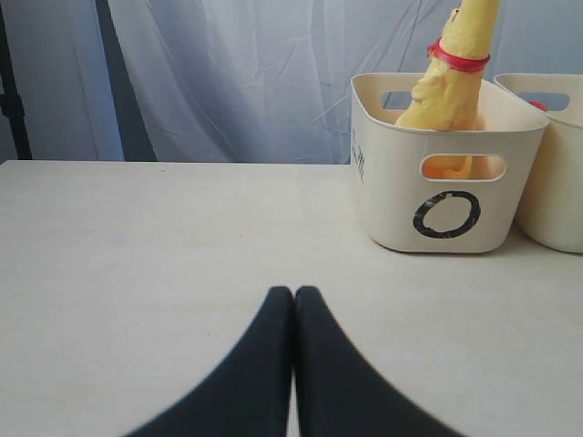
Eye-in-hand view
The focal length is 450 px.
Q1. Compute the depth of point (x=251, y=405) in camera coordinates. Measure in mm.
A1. 66 mm

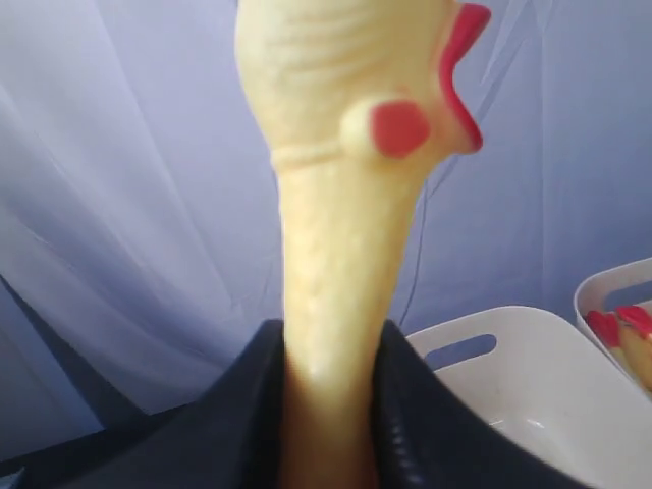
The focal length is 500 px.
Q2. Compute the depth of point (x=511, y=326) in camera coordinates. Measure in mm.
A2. 492 mm

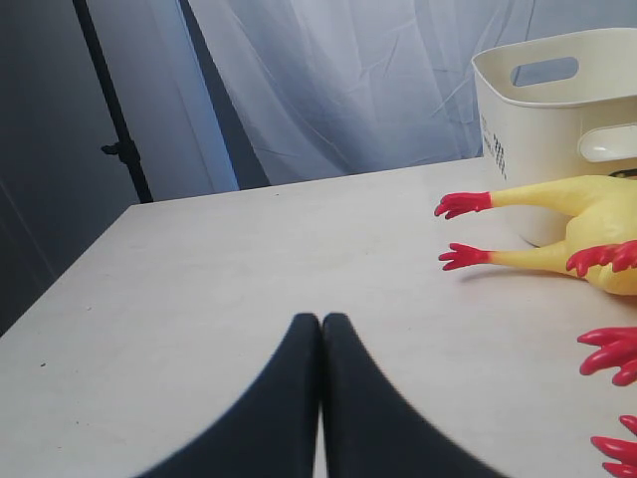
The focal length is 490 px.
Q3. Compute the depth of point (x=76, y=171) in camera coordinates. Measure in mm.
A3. 1199 mm

